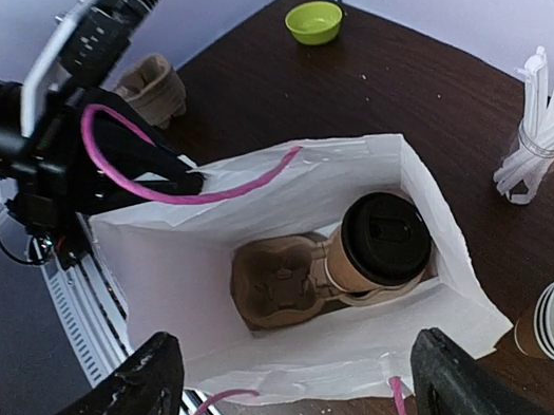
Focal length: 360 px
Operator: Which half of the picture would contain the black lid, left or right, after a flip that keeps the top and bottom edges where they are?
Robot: Left
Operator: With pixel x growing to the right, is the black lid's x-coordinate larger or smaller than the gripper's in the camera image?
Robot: Larger
